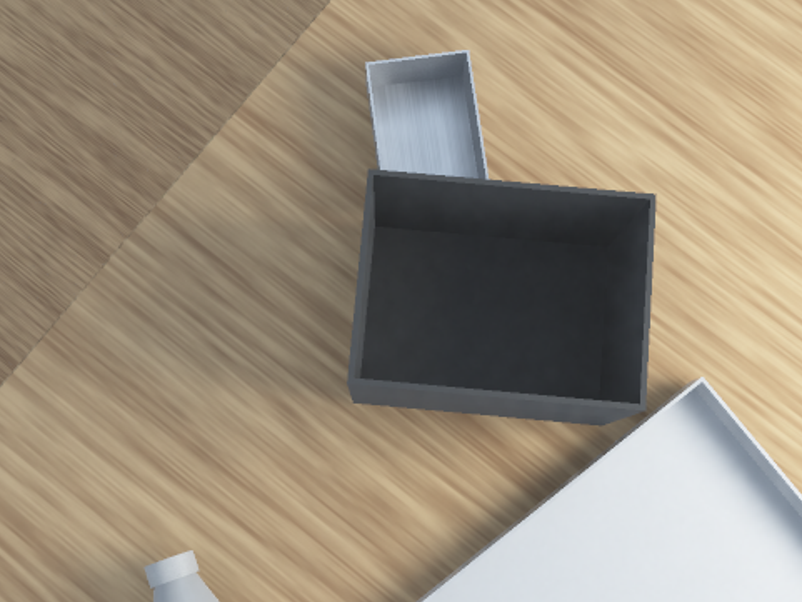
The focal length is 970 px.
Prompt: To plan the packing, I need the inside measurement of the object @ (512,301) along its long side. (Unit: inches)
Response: 6.0 in

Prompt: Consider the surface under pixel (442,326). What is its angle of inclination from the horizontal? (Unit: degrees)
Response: 0 deg

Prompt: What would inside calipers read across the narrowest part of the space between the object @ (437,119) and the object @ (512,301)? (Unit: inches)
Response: 0.2 in

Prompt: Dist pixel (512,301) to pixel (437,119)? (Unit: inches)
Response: 5.2 in

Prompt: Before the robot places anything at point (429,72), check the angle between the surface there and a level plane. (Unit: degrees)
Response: 88 deg

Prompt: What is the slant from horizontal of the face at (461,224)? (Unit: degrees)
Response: 90 deg

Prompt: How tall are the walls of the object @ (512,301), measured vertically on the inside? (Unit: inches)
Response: 4.0 in

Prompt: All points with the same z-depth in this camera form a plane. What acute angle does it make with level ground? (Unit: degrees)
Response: 12 deg

